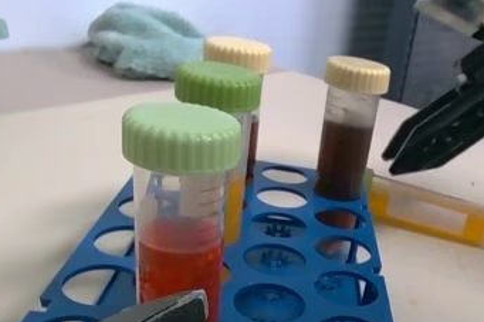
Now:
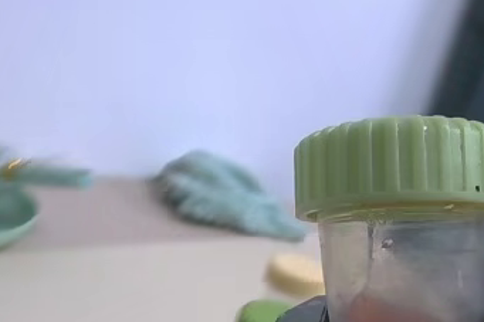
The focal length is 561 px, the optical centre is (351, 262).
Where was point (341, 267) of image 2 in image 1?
moved
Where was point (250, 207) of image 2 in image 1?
[189, 53]
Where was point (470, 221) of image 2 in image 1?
moved
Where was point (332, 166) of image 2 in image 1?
moved
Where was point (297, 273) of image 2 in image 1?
[235, 52]
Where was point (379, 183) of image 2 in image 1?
moved
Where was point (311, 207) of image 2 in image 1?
moved
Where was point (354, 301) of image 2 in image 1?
moved
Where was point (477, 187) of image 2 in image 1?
moved
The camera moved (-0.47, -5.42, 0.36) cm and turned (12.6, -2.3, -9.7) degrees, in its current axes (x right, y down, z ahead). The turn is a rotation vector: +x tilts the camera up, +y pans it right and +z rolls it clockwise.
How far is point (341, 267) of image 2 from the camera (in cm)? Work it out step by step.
Same point in image 1: it moved, so can't triangulate
Estimated depth ≈ 8.3 cm
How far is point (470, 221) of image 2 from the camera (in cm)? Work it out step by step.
Same point in image 1: it moved, so can't triangulate
Estimated depth ≈ 8.0 cm
